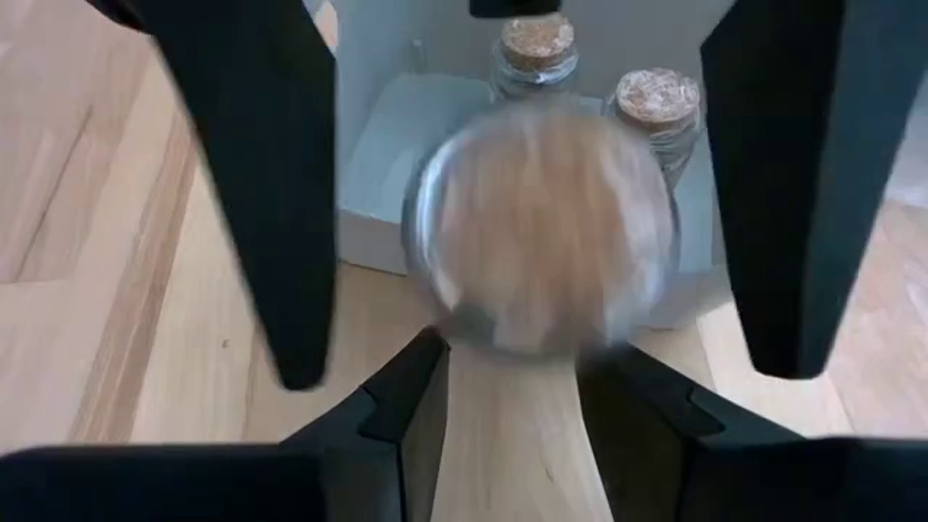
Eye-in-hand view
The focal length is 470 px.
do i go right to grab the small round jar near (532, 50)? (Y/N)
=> Y.
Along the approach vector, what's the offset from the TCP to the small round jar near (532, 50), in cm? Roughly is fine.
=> Looking down the gripper's axis, the fingertips are behind the small round jar near (532, 50) by 11 cm.
